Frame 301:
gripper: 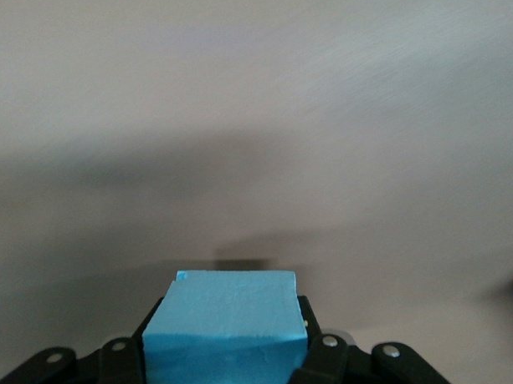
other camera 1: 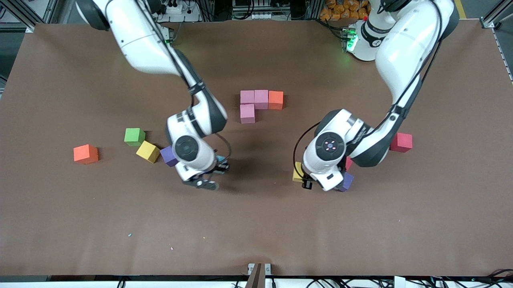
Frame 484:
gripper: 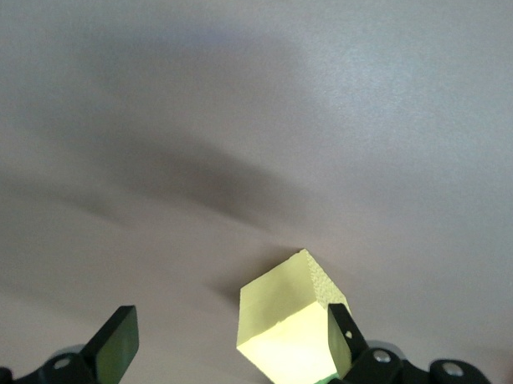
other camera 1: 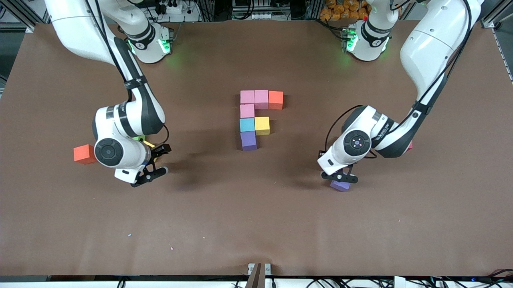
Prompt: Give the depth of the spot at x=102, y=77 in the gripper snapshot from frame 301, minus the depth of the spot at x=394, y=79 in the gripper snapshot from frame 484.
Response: -2.7 centimeters.

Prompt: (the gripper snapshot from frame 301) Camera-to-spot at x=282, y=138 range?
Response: 18.0 centimeters.

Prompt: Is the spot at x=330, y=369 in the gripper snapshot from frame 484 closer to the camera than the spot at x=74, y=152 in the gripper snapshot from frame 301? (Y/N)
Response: N.

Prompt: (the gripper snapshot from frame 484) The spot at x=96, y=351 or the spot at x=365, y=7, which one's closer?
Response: The spot at x=96, y=351.

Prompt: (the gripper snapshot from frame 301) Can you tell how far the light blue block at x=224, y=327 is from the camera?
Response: 11.6 centimeters.

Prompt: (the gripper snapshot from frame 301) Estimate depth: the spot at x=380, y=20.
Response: 16.5 centimeters.

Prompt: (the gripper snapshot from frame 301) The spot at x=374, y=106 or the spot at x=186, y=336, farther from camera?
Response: The spot at x=374, y=106.

